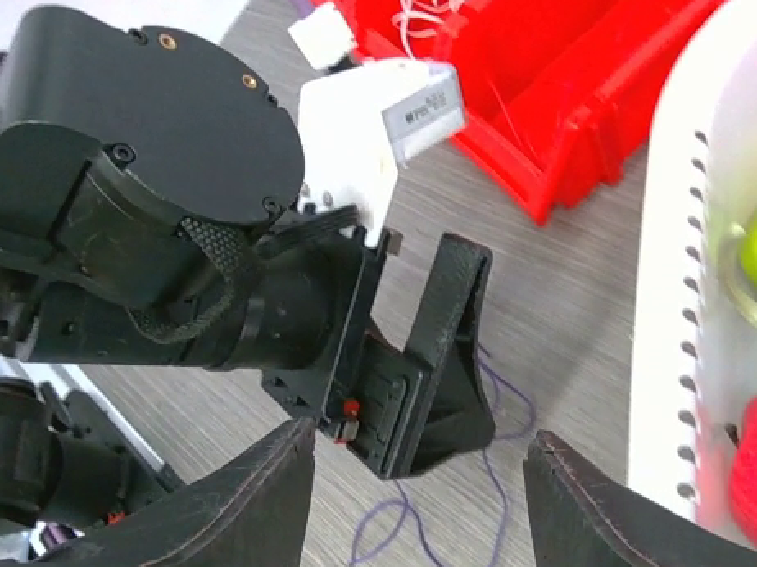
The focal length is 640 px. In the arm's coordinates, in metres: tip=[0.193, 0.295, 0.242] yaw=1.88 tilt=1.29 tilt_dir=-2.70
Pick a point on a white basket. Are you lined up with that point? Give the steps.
White basket: pixel (672, 300)
Spot straight below the gripper: (601, 543)
Gap right in the image ≈ 0.057 m
Gap up in the image ≈ 0.060 m
Image right, in the arm's axes = (cos(yaw), sin(yaw)) = (cos(1.88), sin(1.88)) = (-0.304, 0.953)
Image up, in the arm's axes = (-sin(yaw), cos(yaw)) = (-0.953, -0.304)
Move = gap right × image right + gap up × image up = 0.057 × (-0.304, 0.953) + 0.060 × (-0.953, -0.304) = (-0.075, 0.036) m
New position = tip + move = (0.193, 0.295) + (-0.075, 0.036) = (0.118, 0.331) m
Length of the move = √((-0.075)² + 0.036²) = 0.083 m
Lined up (within 0.02 m)? 0.083 ≥ 0.02, so no
